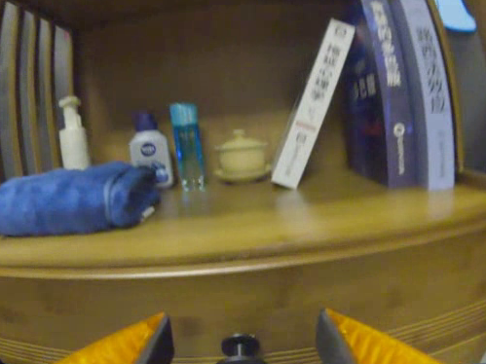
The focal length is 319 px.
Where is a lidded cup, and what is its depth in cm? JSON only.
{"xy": [242, 154], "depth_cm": 43.2}
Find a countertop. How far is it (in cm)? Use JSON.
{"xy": [289, 218], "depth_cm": 26.2}
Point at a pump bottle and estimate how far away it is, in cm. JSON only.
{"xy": [72, 135], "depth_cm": 42.1}
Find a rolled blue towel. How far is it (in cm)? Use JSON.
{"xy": [70, 199], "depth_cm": 25.5}
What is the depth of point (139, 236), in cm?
25.1
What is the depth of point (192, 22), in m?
0.488
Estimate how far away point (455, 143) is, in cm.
29.5
